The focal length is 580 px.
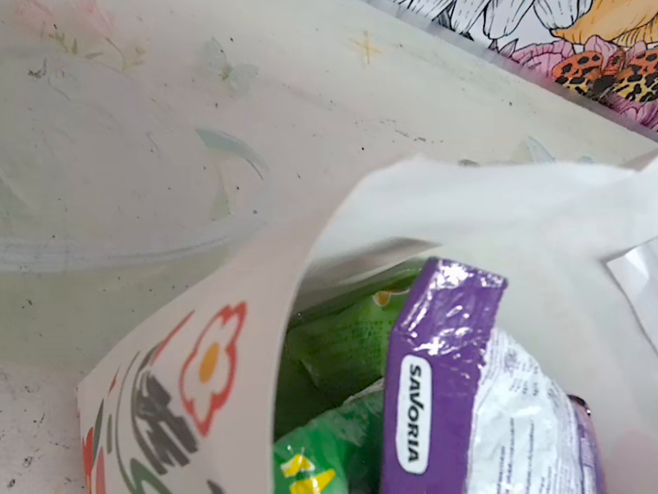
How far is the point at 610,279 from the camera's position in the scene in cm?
20.9

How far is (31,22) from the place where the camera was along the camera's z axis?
1.275 feet

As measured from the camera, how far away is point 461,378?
0.138 meters

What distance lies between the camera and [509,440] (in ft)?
0.483

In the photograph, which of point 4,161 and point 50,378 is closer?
point 50,378

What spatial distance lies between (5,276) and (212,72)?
0.676 ft

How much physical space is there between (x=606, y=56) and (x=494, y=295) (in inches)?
25.35

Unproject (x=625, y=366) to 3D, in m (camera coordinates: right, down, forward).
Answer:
(0.112, 0.043, 0.216)

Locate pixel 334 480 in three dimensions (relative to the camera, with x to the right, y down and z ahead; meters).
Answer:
(0.001, 0.049, 0.126)

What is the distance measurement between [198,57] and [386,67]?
0.590 ft

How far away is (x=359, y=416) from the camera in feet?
0.464

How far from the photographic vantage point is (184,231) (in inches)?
14.85

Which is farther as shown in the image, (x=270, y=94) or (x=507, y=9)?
(x=507, y=9)

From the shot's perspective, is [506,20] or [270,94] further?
[506,20]

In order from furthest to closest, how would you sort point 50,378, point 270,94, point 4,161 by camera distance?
point 270,94
point 4,161
point 50,378

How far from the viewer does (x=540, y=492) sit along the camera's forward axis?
0.486 feet

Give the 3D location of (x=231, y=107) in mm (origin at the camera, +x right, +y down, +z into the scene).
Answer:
(-71, -90, 439)

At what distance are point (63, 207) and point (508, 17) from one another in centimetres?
49.7

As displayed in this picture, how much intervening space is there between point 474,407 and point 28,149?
0.312m

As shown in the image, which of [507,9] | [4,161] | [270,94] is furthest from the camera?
[507,9]

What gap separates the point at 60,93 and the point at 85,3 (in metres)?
0.073

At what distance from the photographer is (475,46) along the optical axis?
66.0 cm

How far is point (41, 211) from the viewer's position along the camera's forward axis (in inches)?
13.32
